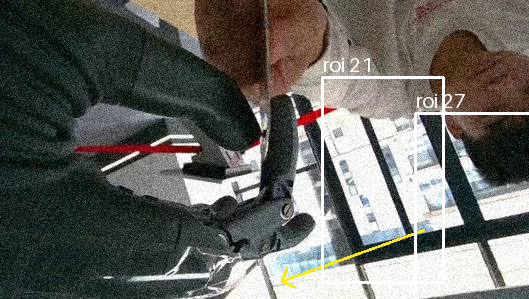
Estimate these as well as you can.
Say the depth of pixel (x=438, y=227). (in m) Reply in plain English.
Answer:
Pixel (x=438, y=227) is at a depth of 3.04 metres.
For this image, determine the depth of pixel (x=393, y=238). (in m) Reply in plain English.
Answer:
From where the picture was taken, pixel (x=393, y=238) is about 3.23 metres away.
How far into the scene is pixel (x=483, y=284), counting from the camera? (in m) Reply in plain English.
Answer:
The distance from the camera to pixel (x=483, y=284) is 3.04 metres.
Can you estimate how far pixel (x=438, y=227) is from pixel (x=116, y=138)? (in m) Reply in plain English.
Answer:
The vector from pixel (x=116, y=138) to pixel (x=438, y=227) has a length of 4.12 metres.
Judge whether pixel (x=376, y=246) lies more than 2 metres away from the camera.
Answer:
Yes.
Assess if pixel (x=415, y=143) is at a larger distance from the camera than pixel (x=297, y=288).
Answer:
No.
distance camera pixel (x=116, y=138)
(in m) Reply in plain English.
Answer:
The distance between the lens and pixel (x=116, y=138) is 3.56 metres.
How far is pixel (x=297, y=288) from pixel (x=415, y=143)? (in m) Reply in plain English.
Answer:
As the crow flies, pixel (x=297, y=288) to pixel (x=415, y=143) is 2.51 metres.
